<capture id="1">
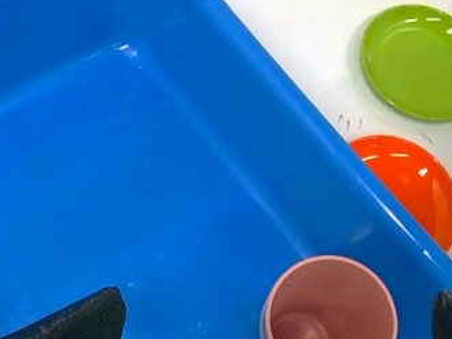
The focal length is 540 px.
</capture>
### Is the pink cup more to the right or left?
right

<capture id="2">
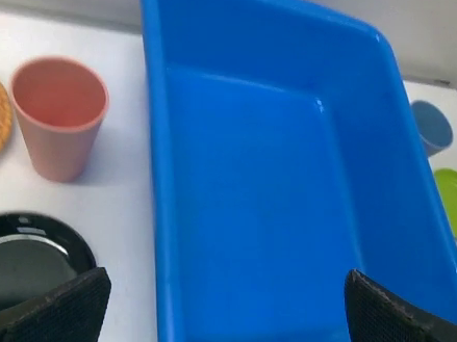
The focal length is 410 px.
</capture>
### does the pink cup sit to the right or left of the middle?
left

